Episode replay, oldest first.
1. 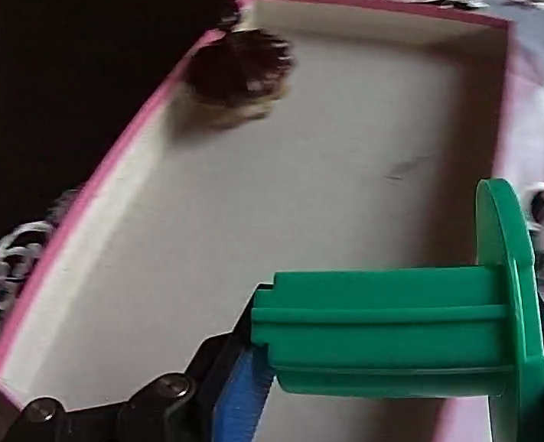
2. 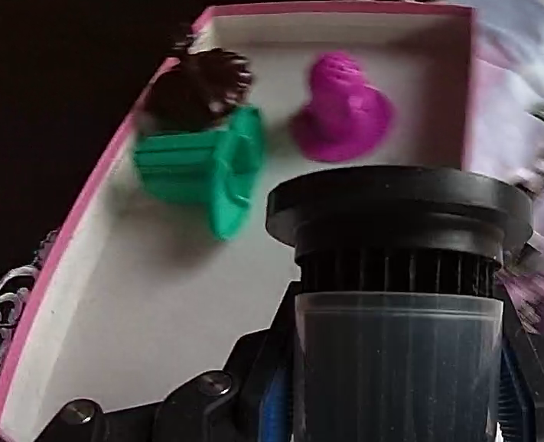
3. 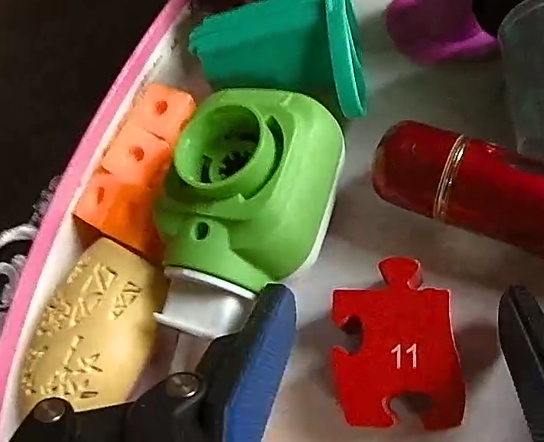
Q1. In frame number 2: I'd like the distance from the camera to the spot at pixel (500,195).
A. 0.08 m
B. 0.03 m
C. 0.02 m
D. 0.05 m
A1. A

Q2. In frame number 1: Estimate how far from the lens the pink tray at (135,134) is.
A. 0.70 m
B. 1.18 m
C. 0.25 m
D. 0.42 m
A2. C

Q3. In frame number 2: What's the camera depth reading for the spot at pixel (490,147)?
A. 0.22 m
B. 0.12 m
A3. A

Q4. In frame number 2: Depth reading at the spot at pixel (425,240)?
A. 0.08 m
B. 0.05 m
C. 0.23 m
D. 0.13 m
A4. A

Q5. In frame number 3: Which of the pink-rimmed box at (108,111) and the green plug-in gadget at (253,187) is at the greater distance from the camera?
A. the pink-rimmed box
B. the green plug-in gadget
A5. A

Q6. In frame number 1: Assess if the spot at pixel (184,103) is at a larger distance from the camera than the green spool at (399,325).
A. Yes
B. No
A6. A

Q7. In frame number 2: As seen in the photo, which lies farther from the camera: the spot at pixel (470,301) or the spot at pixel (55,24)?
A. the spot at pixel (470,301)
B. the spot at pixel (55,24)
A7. B

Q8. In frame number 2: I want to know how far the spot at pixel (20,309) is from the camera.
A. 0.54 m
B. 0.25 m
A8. B

